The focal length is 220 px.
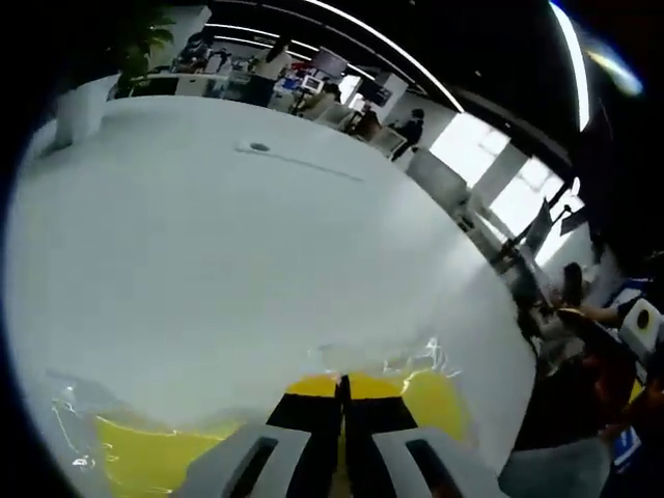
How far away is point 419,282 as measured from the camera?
28.5 cm

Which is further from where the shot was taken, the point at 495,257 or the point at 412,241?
the point at 495,257

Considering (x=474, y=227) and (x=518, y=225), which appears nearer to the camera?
(x=474, y=227)

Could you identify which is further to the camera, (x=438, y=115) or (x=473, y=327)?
(x=438, y=115)

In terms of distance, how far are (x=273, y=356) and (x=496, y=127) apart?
5772mm

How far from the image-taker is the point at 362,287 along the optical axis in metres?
0.219

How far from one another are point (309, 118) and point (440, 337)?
275.2 cm

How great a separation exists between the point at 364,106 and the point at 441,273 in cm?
360.8

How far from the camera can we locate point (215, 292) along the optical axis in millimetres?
137

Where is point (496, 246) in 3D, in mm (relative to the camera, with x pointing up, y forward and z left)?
(213, 1642, -1390)

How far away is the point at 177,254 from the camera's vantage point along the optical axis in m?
0.136

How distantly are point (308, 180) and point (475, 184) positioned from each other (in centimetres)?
501.7

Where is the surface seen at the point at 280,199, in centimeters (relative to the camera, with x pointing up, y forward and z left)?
(8.6, 25.4, 7.7)

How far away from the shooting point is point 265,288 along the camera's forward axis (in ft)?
0.529

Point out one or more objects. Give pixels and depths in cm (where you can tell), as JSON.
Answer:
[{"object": "clear bag", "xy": [73, 410]}, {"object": "yellow block", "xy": [436, 399], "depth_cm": 16.4}]

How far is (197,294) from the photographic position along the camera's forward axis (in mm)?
128

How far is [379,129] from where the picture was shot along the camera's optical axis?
2.544 m

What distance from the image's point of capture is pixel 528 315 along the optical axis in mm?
472
